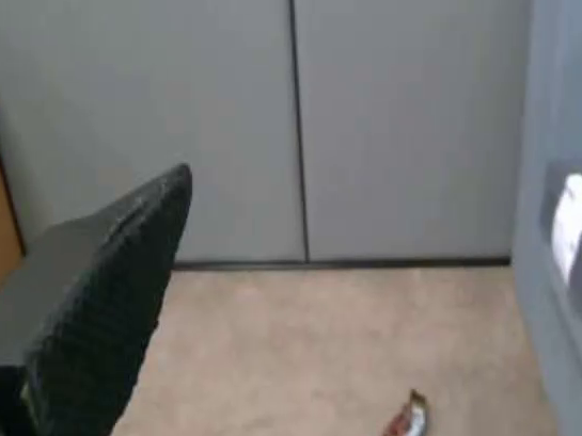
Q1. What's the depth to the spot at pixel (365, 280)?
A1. 1026 mm from the camera.

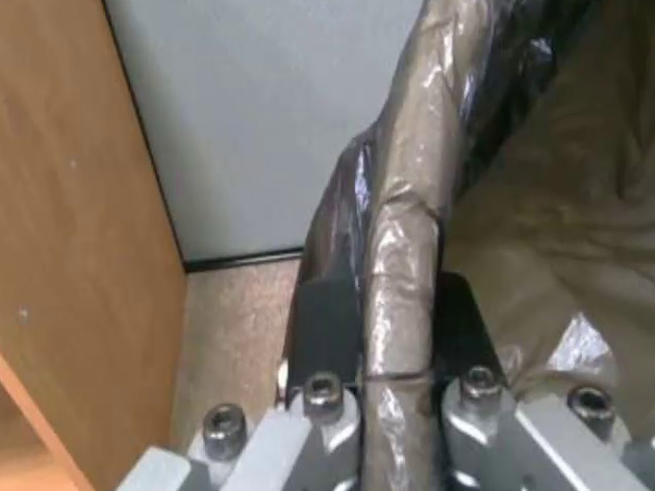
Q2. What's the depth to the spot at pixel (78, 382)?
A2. 426 mm from the camera.

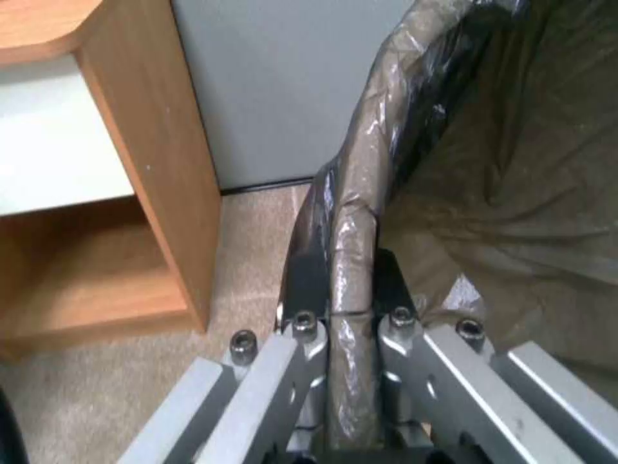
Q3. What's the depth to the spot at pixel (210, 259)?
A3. 717 mm from the camera.

